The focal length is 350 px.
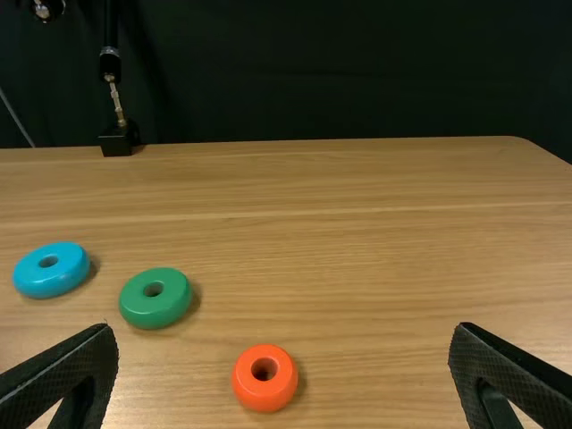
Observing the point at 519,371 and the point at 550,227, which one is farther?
the point at 550,227

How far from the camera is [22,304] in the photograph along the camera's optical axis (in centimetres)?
30.2

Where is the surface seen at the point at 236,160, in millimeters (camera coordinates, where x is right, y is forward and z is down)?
(-68, 541, -87)

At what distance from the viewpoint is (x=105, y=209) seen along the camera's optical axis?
1.408 feet

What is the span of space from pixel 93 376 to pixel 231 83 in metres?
0.626

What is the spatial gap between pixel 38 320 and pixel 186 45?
50.5 centimetres

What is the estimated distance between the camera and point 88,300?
0.996 ft

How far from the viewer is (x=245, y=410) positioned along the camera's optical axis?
223 millimetres

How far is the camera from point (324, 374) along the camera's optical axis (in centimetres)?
24.4

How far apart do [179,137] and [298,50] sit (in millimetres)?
282

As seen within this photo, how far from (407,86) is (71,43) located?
60.0 cm

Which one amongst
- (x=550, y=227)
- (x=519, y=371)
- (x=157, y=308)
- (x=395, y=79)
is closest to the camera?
(x=519, y=371)

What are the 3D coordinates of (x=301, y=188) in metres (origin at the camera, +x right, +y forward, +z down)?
(0.029, 0.468, -0.038)

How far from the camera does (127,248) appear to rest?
365mm

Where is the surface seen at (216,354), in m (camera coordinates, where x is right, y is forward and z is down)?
(-0.047, 0.258, 0.103)

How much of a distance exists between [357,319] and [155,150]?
44.5 centimetres

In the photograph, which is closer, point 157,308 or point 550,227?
point 157,308

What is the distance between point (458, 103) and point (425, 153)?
0.184 metres

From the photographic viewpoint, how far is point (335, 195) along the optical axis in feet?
1.479

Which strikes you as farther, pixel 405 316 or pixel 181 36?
pixel 181 36

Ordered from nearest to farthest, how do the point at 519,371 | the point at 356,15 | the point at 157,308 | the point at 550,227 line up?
the point at 519,371
the point at 157,308
the point at 550,227
the point at 356,15

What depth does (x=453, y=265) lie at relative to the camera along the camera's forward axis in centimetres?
33.7

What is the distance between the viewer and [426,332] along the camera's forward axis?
0.272 m
